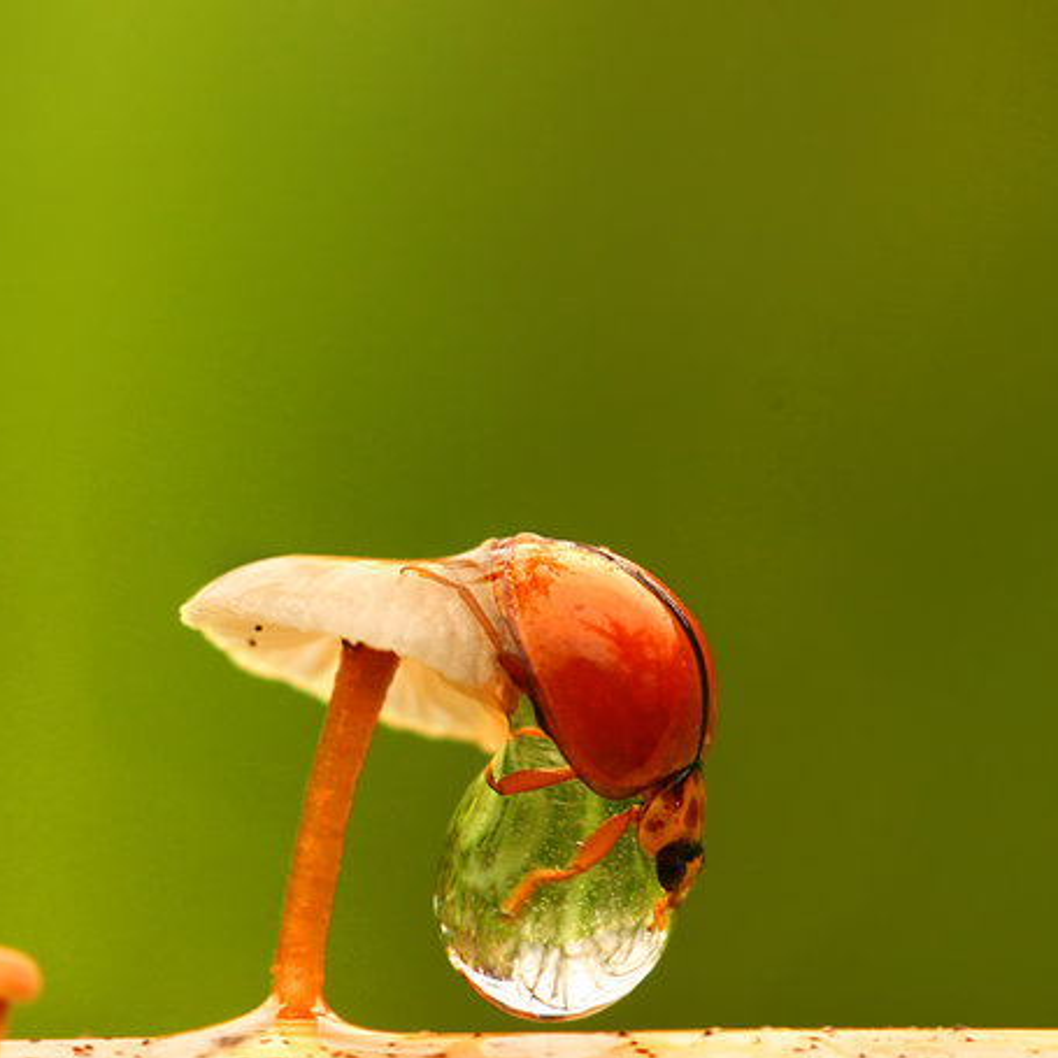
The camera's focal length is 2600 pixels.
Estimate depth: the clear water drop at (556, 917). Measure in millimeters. 62 millimeters
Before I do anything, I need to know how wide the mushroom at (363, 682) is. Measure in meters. 0.008 meters
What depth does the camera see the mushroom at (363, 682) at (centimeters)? 6.2 centimeters
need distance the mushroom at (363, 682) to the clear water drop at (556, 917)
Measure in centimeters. 0.7 centimeters
